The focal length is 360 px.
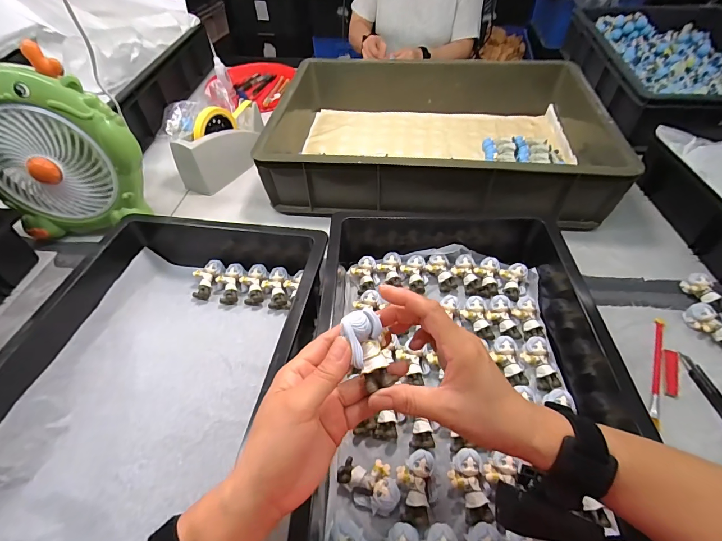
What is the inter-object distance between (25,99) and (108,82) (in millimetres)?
532

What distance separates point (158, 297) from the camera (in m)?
0.53

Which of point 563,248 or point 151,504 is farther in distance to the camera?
point 563,248

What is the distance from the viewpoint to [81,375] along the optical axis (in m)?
0.44

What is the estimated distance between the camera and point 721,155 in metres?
0.60

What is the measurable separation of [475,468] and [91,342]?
483 millimetres

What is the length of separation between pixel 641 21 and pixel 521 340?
3.092 ft

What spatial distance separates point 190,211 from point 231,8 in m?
1.77

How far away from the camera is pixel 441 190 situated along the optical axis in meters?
0.60

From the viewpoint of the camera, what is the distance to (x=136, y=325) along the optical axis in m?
0.49

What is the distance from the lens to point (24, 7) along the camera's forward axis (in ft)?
2.70

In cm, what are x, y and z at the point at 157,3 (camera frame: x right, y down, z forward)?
(-50.5, -66.2, 89.6)

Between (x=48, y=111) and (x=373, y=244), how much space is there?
1.570 ft

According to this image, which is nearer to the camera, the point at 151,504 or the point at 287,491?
the point at 287,491

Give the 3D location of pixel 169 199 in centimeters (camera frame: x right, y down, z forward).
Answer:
(-37.4, -13.9, 70.6)

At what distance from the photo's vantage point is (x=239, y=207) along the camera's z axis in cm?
67.3

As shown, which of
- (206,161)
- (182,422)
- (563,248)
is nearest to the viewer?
(182,422)

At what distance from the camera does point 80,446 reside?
39.5 cm

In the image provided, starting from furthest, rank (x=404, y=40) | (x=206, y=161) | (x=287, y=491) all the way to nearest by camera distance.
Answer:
(x=404, y=40) → (x=206, y=161) → (x=287, y=491)

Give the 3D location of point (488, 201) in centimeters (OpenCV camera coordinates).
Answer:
(20.7, -11.2, 58.6)

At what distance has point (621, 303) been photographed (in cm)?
52.2

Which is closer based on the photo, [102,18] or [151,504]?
[151,504]

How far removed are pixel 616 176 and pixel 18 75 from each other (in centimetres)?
81.1
